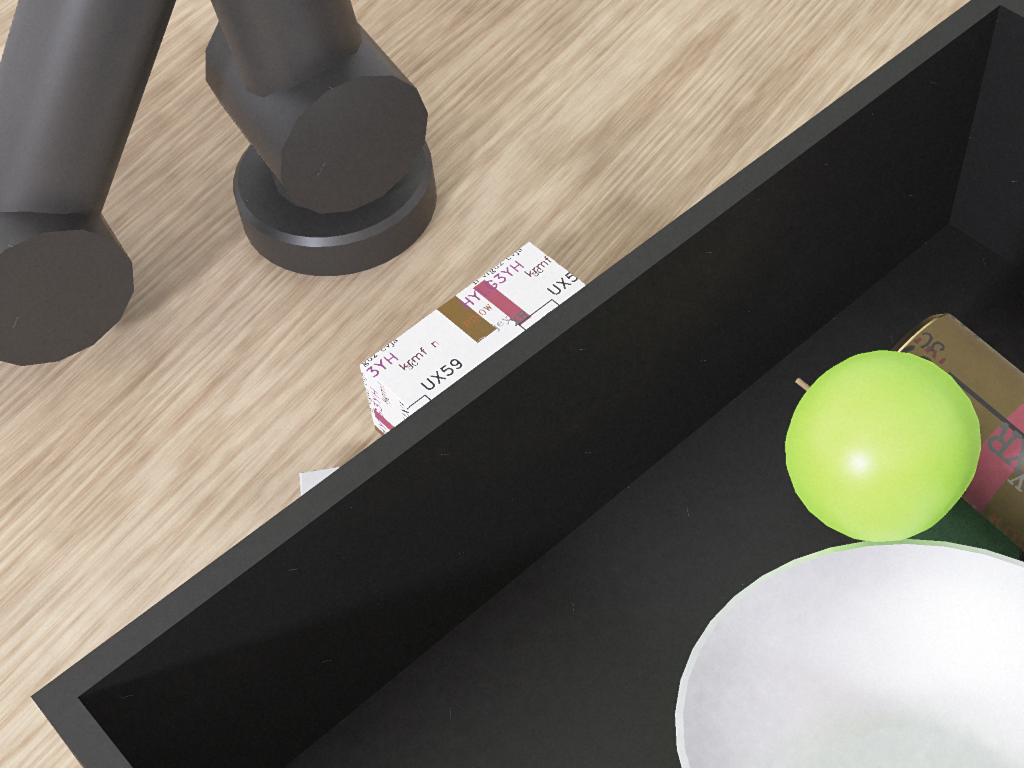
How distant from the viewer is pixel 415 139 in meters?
0.894

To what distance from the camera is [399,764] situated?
0.736 meters

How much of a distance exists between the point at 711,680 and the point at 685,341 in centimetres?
21.2

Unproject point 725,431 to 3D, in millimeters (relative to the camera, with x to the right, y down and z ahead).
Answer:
(120, 27, 843)

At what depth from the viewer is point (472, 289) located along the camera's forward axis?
84.0 cm

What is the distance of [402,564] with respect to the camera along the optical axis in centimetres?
70.2

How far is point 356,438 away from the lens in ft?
2.826

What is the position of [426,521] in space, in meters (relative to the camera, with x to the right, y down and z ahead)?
(-0.039, 0.063, 0.693)

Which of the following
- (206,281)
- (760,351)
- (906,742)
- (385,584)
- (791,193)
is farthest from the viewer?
(206,281)

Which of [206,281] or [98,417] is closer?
[98,417]

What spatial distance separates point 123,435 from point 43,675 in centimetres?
15.3

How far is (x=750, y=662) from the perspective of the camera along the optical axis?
63.1 centimetres

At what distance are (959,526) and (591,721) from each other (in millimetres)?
211

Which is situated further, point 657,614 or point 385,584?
point 657,614

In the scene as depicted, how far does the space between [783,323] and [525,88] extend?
0.955ft

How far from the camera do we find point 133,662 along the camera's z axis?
1.959 feet

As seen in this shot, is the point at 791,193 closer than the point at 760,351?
Yes

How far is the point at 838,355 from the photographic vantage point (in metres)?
0.870

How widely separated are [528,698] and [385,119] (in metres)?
0.341

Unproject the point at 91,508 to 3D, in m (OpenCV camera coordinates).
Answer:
(-0.236, 0.070, 0.845)

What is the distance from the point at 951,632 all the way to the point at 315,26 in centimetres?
45.5

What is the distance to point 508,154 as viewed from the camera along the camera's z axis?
993mm

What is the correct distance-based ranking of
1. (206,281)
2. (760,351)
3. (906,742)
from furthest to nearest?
(206,281), (760,351), (906,742)
